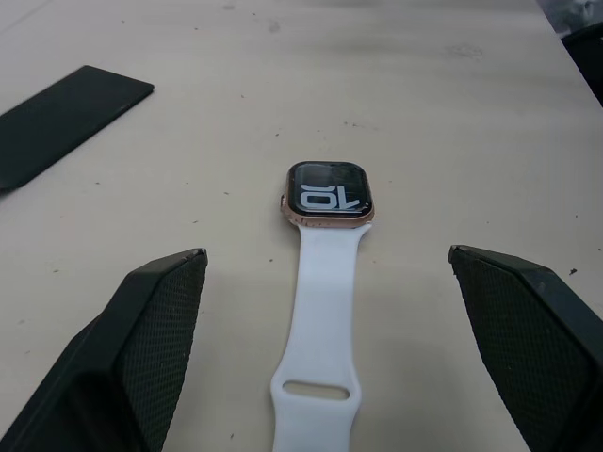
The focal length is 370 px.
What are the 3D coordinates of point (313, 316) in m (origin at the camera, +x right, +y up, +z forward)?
(0.004, -0.031, 0.125)

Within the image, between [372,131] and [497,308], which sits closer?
[497,308]

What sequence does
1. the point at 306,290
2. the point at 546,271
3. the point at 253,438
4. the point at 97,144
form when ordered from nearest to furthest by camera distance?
the point at 546,271
the point at 253,438
the point at 306,290
the point at 97,144

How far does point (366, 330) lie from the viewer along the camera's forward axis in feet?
0.400

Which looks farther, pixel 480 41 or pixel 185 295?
pixel 480 41

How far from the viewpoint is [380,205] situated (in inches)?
6.35

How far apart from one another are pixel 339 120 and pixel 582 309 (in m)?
0.159

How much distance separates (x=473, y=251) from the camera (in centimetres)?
9.2

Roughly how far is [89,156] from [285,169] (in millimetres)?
100

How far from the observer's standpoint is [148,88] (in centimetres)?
21.9

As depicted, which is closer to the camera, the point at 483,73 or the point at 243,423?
the point at 243,423

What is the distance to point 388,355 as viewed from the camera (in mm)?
116

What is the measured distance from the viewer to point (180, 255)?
9.4 cm

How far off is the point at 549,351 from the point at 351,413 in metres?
0.061

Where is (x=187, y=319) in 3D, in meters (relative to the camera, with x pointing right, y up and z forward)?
(-0.026, -0.022, 0.086)

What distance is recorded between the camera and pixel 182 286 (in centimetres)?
8.4

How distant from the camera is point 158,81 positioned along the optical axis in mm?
232

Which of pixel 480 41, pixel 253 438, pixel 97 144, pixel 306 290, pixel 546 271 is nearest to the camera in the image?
pixel 546 271

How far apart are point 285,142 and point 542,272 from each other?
14.0 cm

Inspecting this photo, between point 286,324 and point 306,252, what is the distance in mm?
29

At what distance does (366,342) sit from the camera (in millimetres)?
119

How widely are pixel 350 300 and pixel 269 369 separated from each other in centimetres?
3.6

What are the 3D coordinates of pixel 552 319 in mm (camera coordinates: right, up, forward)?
(43, -16, 63)
